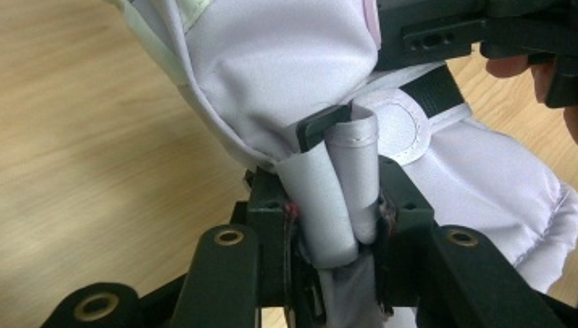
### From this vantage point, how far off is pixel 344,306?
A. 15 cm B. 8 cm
B.

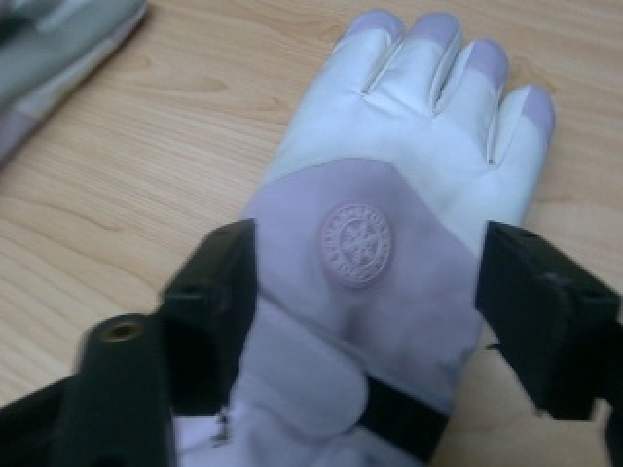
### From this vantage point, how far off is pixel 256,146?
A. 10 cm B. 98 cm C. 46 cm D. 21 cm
D.

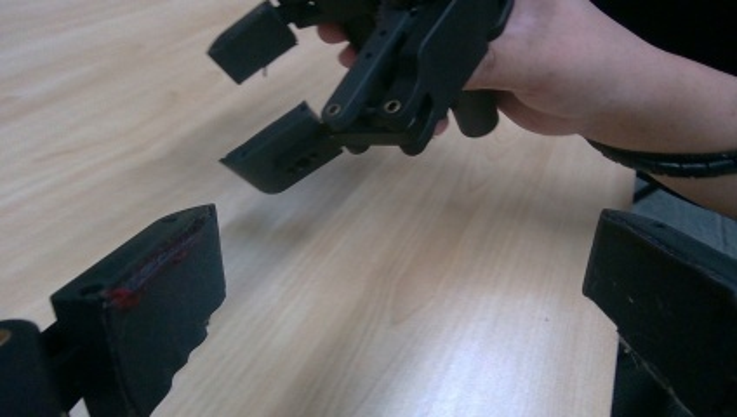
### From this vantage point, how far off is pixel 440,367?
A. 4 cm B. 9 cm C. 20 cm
C.

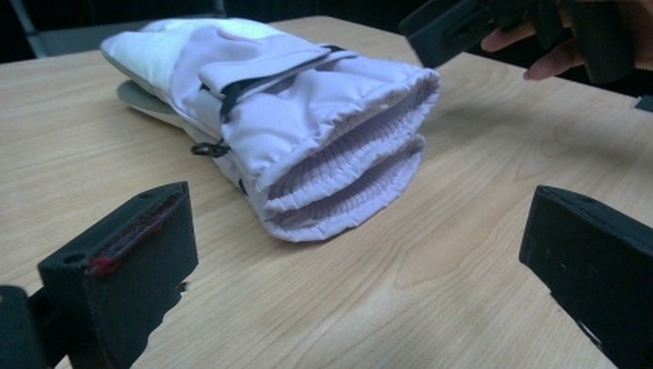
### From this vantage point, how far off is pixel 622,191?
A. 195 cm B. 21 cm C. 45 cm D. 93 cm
B.

